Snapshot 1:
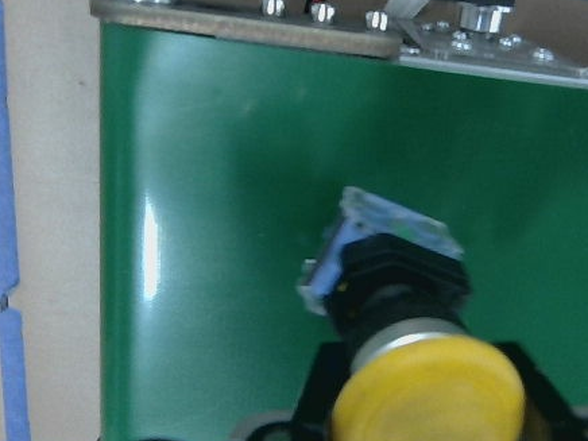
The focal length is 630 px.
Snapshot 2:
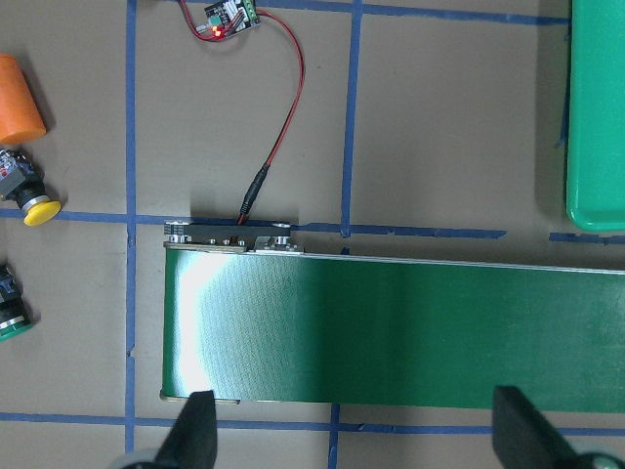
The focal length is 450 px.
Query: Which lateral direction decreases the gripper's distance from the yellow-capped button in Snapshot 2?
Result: Left
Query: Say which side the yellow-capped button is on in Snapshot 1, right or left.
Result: Right
